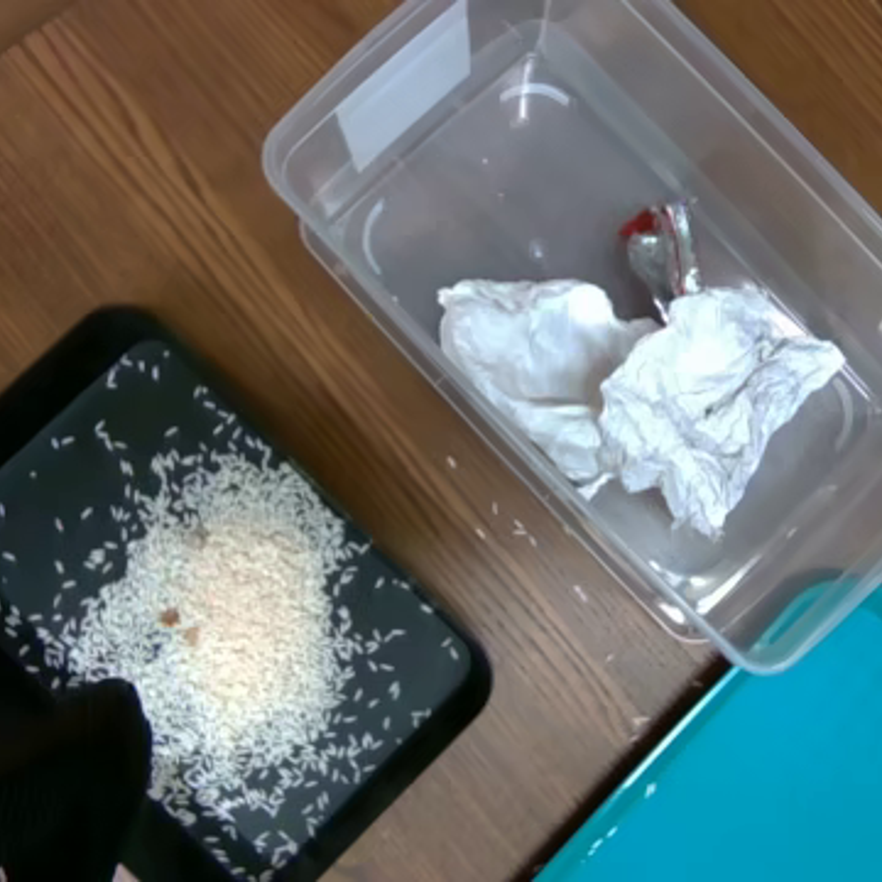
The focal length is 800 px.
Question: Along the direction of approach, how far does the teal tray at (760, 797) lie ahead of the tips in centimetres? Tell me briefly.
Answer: Estimated 23.2cm.

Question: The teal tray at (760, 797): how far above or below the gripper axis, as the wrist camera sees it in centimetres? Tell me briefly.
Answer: I'd say 29.0cm down.

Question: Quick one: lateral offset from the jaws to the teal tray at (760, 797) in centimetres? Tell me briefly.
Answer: 12.4cm to the right, approximately.

